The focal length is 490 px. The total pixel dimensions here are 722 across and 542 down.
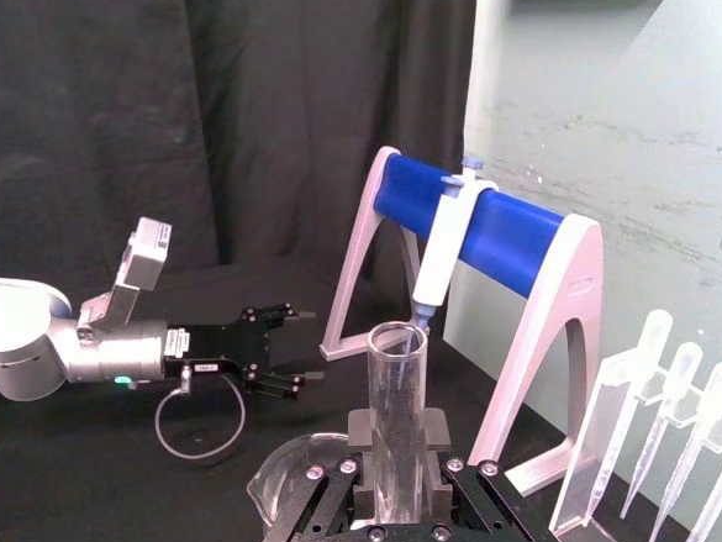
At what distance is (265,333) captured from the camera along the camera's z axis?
49.3 centimetres

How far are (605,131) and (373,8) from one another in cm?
42.8

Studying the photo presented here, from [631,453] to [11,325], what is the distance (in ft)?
2.81

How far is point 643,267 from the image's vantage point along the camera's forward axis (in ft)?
2.37

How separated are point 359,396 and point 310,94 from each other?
0.53m

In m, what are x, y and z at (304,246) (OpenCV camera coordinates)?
(-0.113, -0.049, 0.969)

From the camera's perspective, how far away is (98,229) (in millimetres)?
774

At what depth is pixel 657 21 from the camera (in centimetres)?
64.9

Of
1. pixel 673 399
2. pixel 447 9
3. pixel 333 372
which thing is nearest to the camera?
pixel 673 399

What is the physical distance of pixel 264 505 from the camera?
31.2 centimetres

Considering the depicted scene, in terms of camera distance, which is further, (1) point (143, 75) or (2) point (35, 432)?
(1) point (143, 75)

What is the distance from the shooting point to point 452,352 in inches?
26.96

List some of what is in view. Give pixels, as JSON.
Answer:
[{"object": "tube", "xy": [394, 411]}]

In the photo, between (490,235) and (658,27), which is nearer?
(490,235)

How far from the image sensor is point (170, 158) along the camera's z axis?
2.544ft

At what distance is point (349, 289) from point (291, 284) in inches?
9.54

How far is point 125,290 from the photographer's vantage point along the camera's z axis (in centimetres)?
37.7

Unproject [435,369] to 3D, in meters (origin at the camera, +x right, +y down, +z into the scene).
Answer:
(0.099, 0.132, 0.647)
